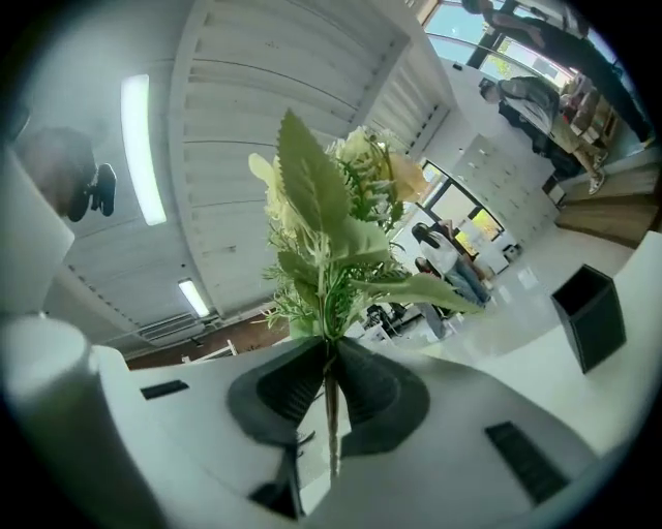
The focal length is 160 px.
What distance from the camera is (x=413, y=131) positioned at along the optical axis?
2.349 meters

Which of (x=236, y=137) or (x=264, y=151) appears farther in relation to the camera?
(x=264, y=151)

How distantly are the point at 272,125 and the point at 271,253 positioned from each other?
84.63 inches

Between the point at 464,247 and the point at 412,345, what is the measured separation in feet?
6.539

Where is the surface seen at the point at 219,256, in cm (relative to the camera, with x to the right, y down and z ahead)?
(-175.1, -8.0, 217.5)

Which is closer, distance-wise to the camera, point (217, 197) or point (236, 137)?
point (236, 137)

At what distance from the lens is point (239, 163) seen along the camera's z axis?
141.2 cm

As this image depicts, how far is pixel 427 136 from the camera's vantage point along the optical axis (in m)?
2.365

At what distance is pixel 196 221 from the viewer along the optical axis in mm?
1533

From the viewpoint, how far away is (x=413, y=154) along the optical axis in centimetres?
272.0

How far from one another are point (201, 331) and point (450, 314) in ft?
17.121

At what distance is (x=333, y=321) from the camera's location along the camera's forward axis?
4.14 inches

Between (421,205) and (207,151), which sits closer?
(207,151)

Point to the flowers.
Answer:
(337, 228)

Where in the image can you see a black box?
(590,316)

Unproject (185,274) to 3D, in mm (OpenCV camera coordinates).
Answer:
(-2289, 199, 1943)

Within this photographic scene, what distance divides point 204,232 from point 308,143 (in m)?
2.348

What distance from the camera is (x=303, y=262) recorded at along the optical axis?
0.342ft

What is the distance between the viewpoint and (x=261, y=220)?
7.220 feet
